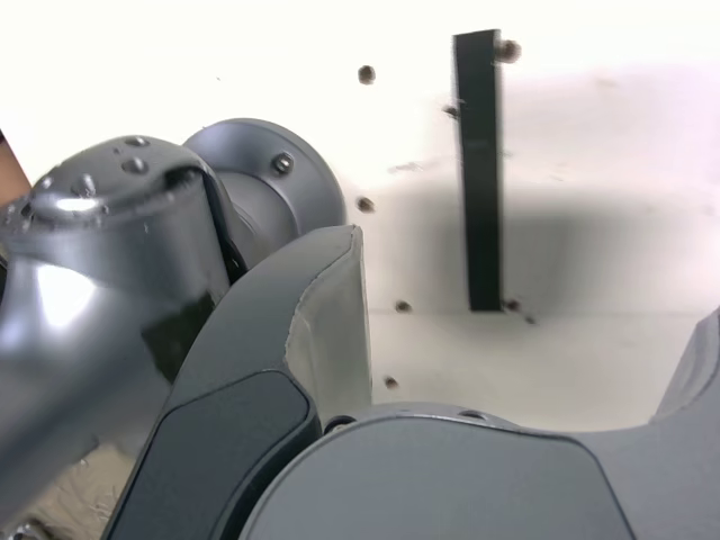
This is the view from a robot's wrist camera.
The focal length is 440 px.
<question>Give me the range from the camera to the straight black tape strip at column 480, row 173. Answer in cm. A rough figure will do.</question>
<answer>22 centimetres.</answer>
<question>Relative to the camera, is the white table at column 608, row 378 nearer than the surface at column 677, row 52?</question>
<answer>No.</answer>
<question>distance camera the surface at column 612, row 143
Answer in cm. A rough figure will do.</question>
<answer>20 centimetres.</answer>
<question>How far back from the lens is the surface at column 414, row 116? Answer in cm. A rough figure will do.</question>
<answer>21 centimetres.</answer>
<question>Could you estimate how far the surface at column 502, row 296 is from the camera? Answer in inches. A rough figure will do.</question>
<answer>10 inches.</answer>
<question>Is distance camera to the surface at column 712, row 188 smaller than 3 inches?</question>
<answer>No.</answer>
